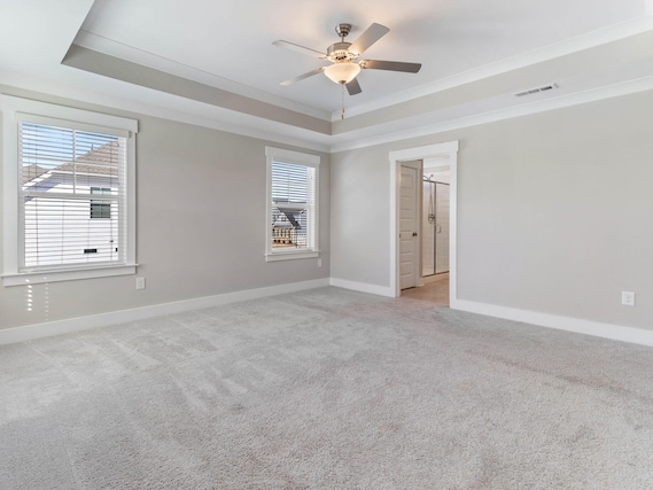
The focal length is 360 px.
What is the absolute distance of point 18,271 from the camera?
10.6 ft

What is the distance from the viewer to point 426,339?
351 cm

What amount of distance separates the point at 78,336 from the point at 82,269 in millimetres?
688

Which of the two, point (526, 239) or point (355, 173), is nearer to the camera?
point (526, 239)

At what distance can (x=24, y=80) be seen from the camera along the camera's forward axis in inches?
126

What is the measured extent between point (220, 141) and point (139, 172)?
1.16 m

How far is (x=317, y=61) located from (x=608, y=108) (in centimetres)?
288

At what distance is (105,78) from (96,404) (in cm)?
283

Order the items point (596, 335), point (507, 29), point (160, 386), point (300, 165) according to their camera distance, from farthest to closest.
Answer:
point (300, 165) > point (596, 335) > point (507, 29) > point (160, 386)

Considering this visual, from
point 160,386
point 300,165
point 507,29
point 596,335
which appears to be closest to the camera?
point 160,386

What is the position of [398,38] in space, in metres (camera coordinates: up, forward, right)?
(1.79, 3.14, 0.62)

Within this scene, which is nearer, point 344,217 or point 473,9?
point 473,9

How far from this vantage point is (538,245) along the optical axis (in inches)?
161

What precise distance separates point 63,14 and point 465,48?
3189mm

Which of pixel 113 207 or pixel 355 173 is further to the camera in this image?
pixel 355 173

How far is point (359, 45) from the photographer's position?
103 inches

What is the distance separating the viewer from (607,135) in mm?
3621

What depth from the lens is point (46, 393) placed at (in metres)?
2.27

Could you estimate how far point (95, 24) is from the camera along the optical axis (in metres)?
2.80

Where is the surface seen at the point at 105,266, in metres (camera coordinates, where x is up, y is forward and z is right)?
(-0.24, 3.76, -2.39)

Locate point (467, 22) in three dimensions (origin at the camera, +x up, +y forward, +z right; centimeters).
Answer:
(177, 289, 111)

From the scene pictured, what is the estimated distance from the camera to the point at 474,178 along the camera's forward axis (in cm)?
457

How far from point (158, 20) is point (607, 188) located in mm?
4349
